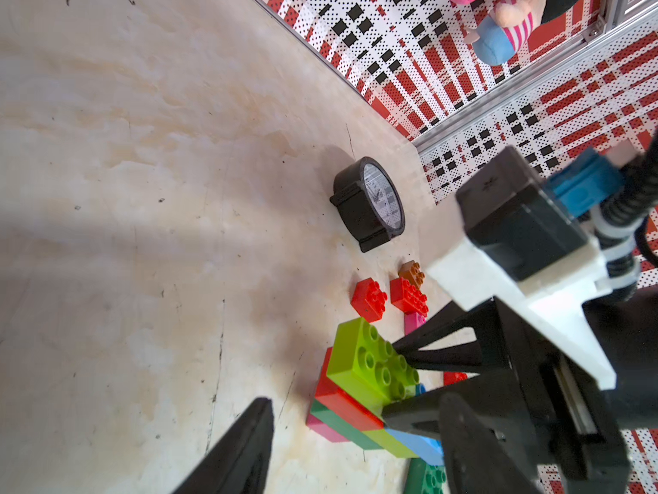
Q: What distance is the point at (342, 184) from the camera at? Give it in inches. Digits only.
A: 13.6
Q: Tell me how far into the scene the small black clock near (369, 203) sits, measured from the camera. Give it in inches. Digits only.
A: 12.9
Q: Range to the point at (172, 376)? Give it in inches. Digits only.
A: 6.4
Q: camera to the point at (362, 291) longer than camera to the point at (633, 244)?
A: yes
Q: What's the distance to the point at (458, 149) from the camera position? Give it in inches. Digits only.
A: 30.1
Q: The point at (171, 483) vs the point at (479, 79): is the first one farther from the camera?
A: no
